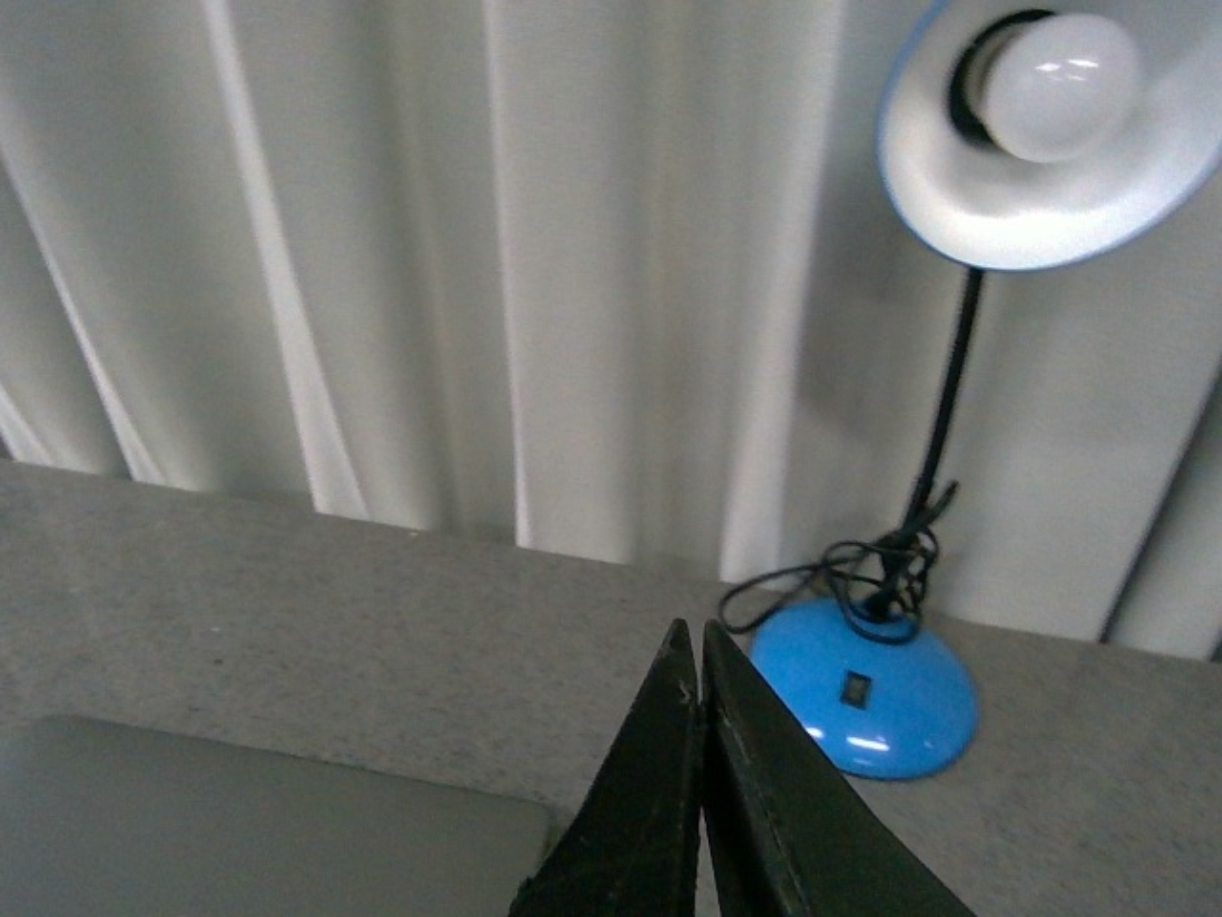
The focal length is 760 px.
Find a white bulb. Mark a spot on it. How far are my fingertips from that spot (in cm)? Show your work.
Where the fingertips would meet: pixel (671, 638), depth ≈ 10.0 cm
White bulb: pixel (1053, 86), depth ≈ 26.0 cm
Ahead = object depth - fingertip depth = 26.0 - 10.0 = 16.0 cm
Right of the fingertips ≈ 14.5 cm
Down from the fingertips ≈ -15.4 cm
Total distance = sqrt(ahead^2 + right^2 + down^2) = sqrt(16.0^2 + 14.5^2 + (-15.4)^2) = 26.5 cm
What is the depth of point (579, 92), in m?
0.400
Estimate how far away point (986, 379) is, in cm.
44.5
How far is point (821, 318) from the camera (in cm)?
43.7
